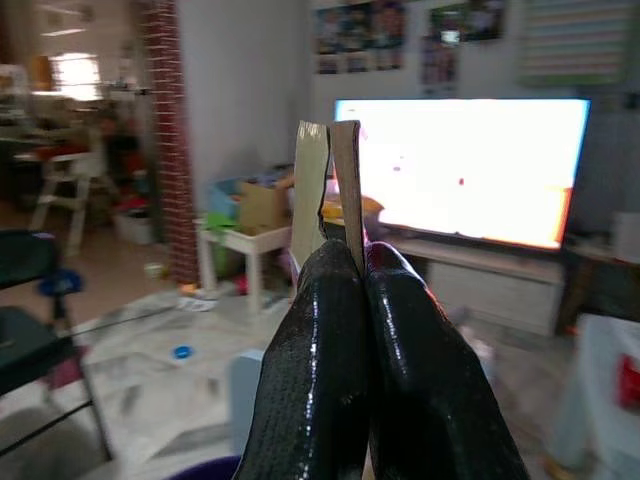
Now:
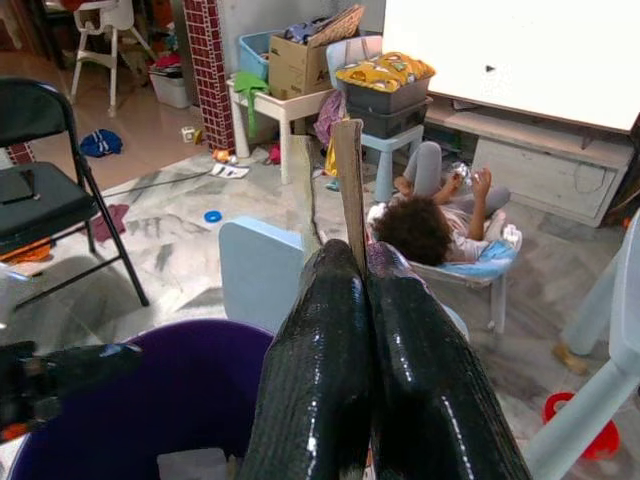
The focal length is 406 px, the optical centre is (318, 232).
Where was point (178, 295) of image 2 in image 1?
[148, 443]
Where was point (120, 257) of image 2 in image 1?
[88, 403]
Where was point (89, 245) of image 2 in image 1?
[43, 395]
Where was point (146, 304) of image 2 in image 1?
[111, 457]
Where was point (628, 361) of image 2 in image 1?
[618, 463]
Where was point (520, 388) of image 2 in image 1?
out of view
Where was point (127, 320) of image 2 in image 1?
[88, 478]
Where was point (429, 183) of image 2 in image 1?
hidden
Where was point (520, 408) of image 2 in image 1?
out of view
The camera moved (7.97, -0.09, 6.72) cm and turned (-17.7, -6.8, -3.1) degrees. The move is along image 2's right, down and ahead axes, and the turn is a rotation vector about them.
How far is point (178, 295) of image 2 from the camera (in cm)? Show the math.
Match in image 1: (148, 443)
Lens distortion: small
Without the rotation = (148, 443) rotated by (17.7, 6.8, 3.1) degrees = (209, 290)
Shift in x = 209 − 178 = 31 px
Pixels from centre = 209 − 318 = -109 px
Depth = (focal length × move right − pixels from centre × move ahead) / shift = (406 × 7.97 − (-109) × 6.72) / 31 = (3235.82 − (-732.48)) / 31 = 3968.3 / 31 = 128.0 cm
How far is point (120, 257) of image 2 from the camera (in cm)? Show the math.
Match in image 1: (88, 403)
Lens distortion: small
Without the rotation = (88, 403) rotated by (17.7, 6.8, 3.1) degrees = (157, 254)
Shift in x = 157 − 120 = 37 px
Pixels from centre = 157 − 318 = -161 px
Depth = (focal length × move right − pixels from centre × move ahead) / shift = (406 × 7.97 − (-161) × 6.72) / 37 = (3235.82 − (-1081.92)) / 37 = 4317.74 / 37 = 116.7 cm
